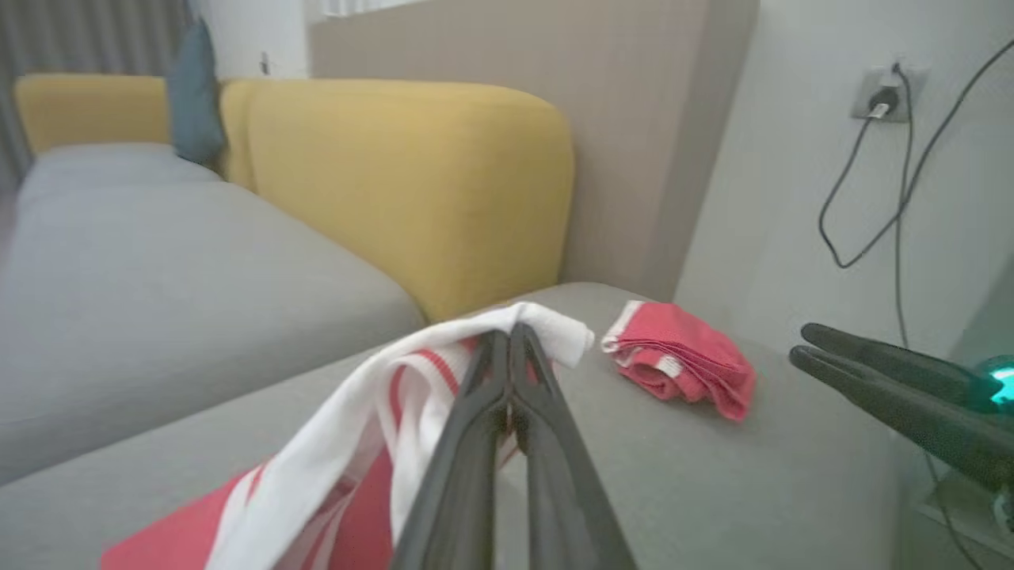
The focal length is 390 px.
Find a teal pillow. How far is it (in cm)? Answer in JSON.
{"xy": [192, 84], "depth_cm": 134.1}
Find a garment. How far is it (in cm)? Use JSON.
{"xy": [674, 355], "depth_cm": 38.7}
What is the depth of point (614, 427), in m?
0.361
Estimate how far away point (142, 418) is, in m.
0.414
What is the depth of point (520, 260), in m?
0.737
